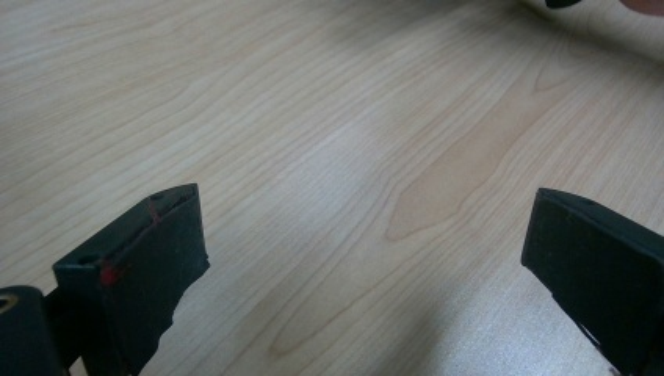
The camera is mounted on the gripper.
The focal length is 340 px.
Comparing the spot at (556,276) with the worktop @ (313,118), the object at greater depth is the worktop @ (313,118).
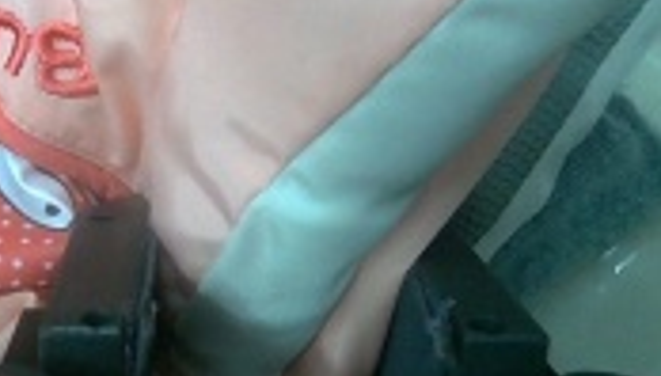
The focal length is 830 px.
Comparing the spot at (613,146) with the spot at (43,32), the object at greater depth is the spot at (613,146).
